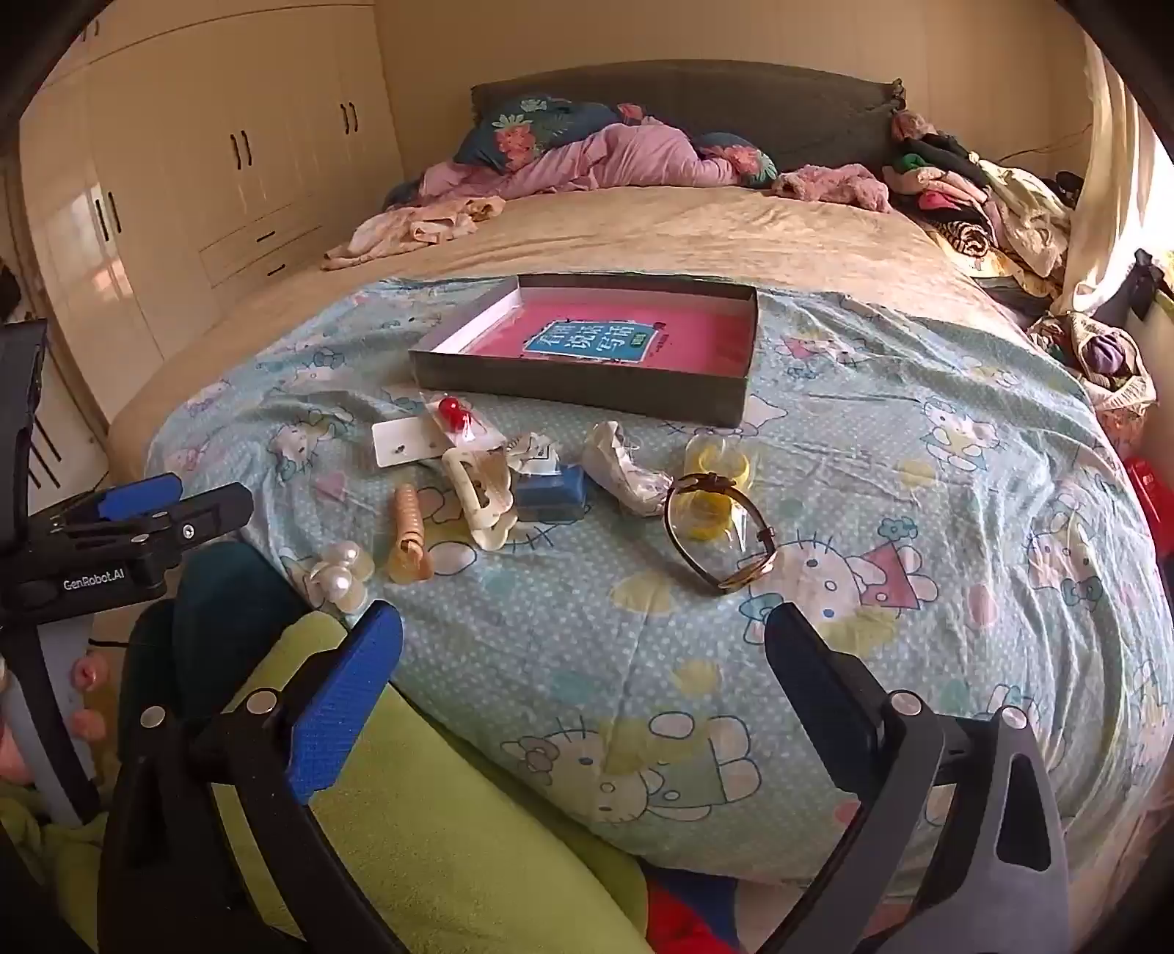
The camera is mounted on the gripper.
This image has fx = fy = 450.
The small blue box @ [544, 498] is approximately 31 mm in width.
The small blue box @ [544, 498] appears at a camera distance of 276 mm.
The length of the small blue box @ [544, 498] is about 44 mm.
